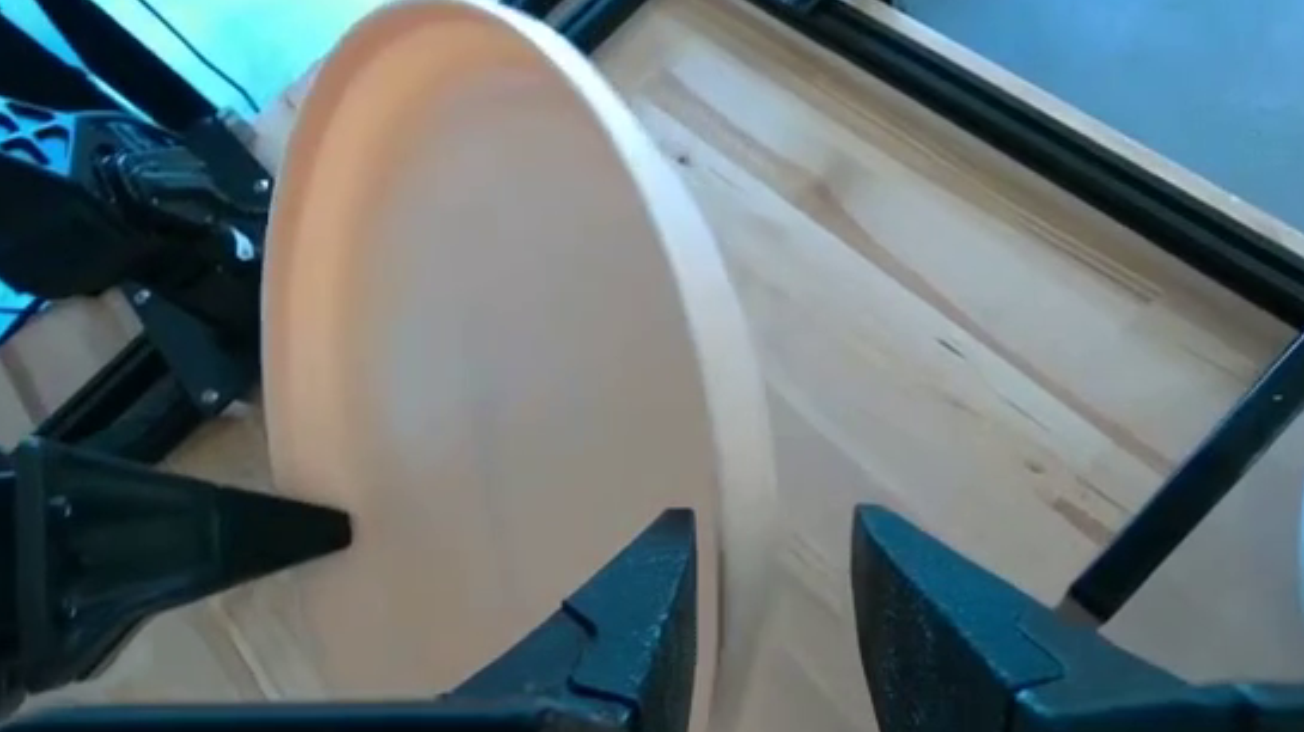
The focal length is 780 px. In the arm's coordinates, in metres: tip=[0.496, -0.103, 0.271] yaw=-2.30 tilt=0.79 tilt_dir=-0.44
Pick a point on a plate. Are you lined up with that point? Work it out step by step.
Plate: pixel (515, 383)
Going straight down, the gripper lands at: (890, 670)
Offset right in the picture: about -0.075 m
Offset up in the picture: about 0.057 m
Picture right, in the arm's axes = (cos(yaw), sin(yaw)) = (cos(-2.30), sin(-2.30)) = (-0.666, -0.746)
Picture up, in the arm's axes = (-sin(yaw), cos(yaw)) = (0.746, -0.666)
Move = offset right * picture right + offset up * picture up = -0.075 * (-0.666, -0.746) + 0.057 * (0.746, -0.666) = (0.092, 0.018) m
Goal = tip + move = (0.496, -0.103) + (0.092, 0.018) = (0.588, -0.085) m
Distance to move = sqrt(0.092^2 + 0.018^2) = 0.094 m
Lined up (within 0.02 m)? 0.094 >= 0.02, so no
